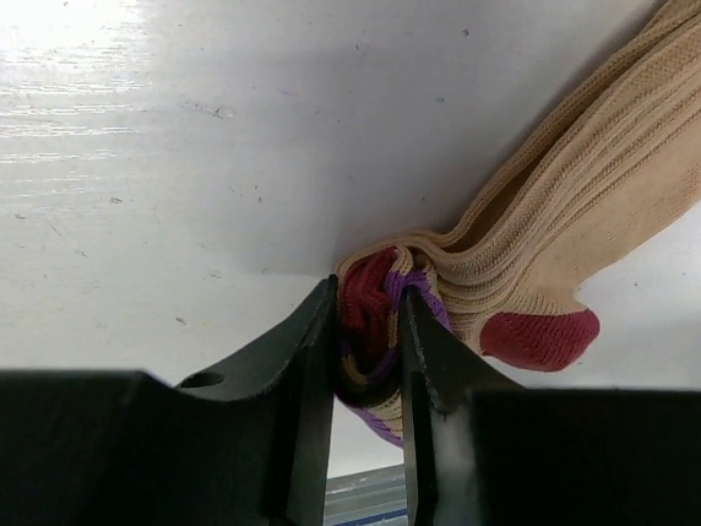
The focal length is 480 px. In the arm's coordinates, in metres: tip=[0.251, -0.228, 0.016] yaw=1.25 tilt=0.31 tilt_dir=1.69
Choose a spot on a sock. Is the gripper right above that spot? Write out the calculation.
Sock: at (682, 112)
Going straight down, the gripper lands at: (371, 291)
Offset right in the picture ≈ 0.091 m
Offset up in the picture ≈ 0.048 m
Picture right, in the arm's axes = (cos(yaw), sin(yaw)) = (cos(1.25), sin(1.25)) = (0.315, 0.949)
Picture up, in the arm's axes = (-sin(yaw), cos(yaw)) = (-0.949, 0.315)
Move = offset right * picture right + offset up * picture up = 0.091 * (0.315, 0.949) + 0.048 * (-0.949, 0.315) = (-0.017, 0.101) m
Goal = tip + move = (0.251, -0.228) + (-0.017, 0.101) = (0.234, -0.127) m
Length of the move = sqrt((-0.017)^2 + 0.101^2) = 0.102 m
Lined up (within 0.02 m)? 0.102 >= 0.02, so no
